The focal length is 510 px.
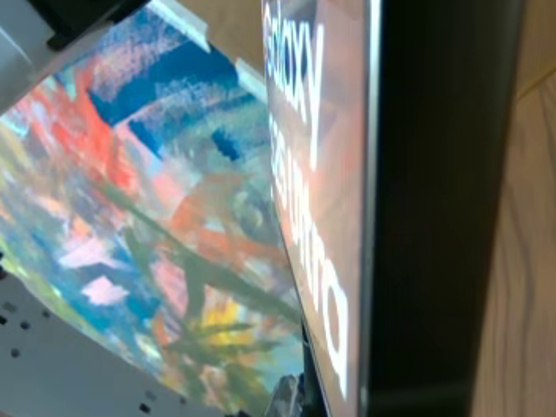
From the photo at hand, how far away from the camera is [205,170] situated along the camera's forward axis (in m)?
0.986

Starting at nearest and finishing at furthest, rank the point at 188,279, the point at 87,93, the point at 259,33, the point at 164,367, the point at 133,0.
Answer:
the point at 133,0 < the point at 259,33 < the point at 87,93 < the point at 188,279 < the point at 164,367

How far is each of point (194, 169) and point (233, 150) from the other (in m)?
0.104

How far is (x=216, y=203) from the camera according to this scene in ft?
3.393

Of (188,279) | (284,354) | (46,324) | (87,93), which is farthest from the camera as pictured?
(284,354)

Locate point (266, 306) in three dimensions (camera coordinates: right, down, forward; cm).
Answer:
(-2.4, 23.0, 119.9)

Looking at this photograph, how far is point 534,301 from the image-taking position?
428mm

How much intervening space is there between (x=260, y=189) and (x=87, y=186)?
396 mm

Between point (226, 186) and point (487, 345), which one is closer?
point (487, 345)

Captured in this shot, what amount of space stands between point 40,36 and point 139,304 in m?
1.234

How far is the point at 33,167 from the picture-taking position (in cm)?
112.5

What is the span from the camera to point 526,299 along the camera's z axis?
0.439 m

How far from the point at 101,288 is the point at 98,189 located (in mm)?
357

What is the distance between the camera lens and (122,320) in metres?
1.432

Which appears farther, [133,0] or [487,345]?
[487,345]

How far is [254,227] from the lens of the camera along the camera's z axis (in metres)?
1.046

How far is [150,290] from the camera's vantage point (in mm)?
1295

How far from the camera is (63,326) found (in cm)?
34.3

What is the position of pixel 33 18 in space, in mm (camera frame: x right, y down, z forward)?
(-86, -67, 187)

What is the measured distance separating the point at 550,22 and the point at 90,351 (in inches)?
25.18

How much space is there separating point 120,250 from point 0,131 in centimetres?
35.5

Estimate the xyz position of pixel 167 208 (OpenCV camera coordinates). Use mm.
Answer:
(-227, 1, 1081)
